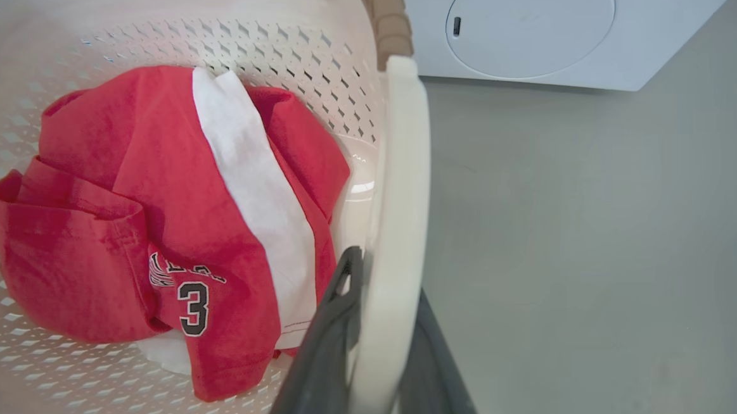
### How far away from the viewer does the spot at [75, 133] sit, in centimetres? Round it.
Maybe 18 cm.

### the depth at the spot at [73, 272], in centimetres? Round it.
Somewhere near 17 cm.

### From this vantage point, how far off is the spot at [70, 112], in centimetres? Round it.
About 18 cm.

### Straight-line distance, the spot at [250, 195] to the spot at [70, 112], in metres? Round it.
My estimate is 0.12 m.

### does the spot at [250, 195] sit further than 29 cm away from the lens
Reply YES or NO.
NO

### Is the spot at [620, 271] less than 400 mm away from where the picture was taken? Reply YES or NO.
YES

